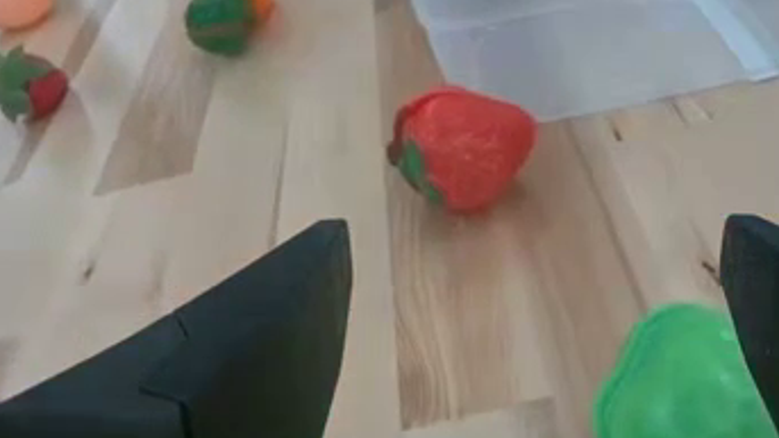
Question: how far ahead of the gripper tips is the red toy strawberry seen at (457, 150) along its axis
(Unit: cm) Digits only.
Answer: 13.6

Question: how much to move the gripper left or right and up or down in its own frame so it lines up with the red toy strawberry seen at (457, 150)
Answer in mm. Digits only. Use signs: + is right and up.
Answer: [-14, -43]

